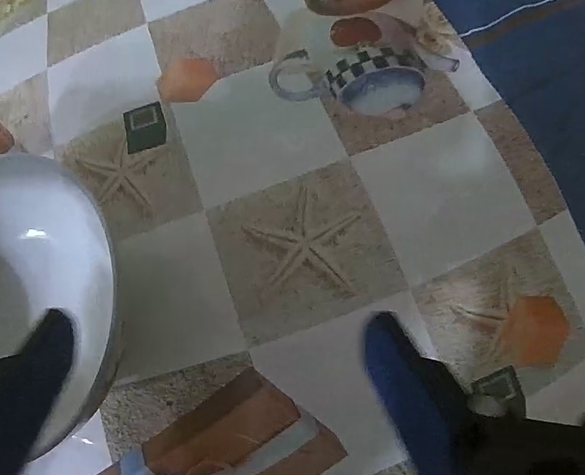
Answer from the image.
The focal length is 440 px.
Input: From the surface at (94,407), how far is the surface at (185,426)?
Output: 5.2 cm
Input: From the surface at (274,159), how far is the surface at (401,119)?
Output: 6.1 cm
Input: From the surface at (20,79), how far is the surface at (21,208)?
Output: 12.5 cm
